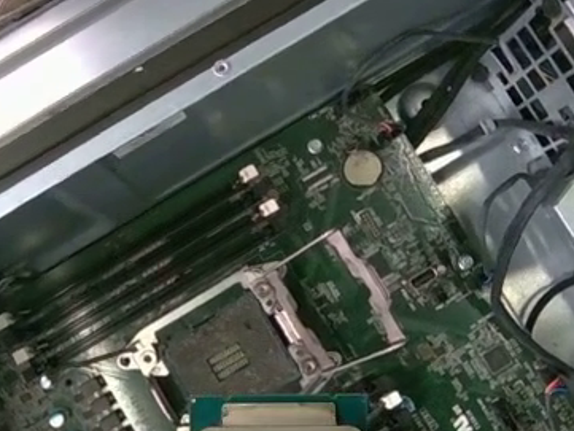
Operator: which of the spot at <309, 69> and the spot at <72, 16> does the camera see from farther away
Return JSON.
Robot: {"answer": "spot at <72, 16>"}
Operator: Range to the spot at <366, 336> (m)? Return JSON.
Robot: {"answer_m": 0.334}
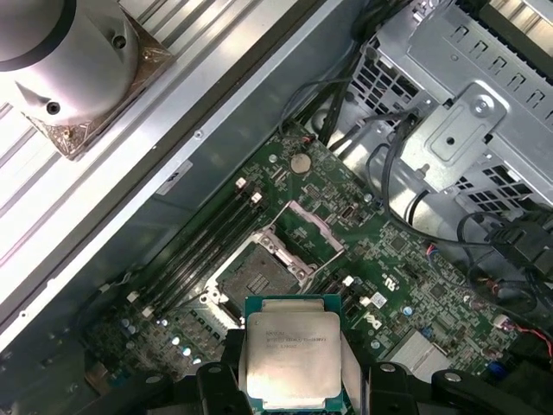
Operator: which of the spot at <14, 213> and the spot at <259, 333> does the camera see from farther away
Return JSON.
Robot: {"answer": "spot at <14, 213>"}
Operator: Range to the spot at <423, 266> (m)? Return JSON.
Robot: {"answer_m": 0.330}
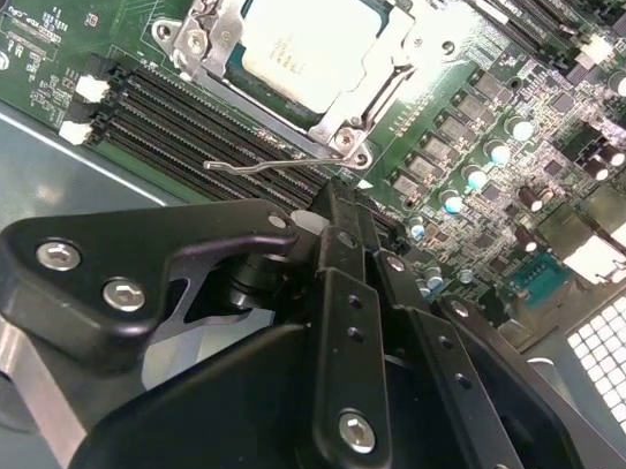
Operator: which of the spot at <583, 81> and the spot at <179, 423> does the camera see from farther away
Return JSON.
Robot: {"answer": "spot at <583, 81>"}
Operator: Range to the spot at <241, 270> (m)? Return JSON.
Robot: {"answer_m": 0.106}
